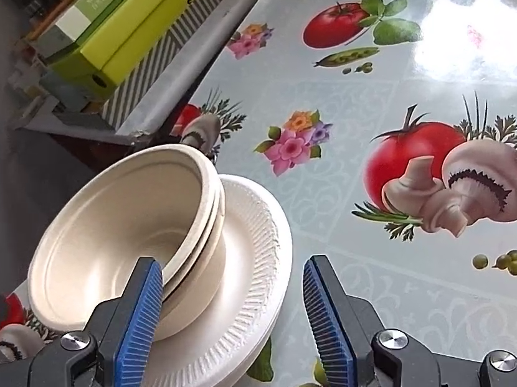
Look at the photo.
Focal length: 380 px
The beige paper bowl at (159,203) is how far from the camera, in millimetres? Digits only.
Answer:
247
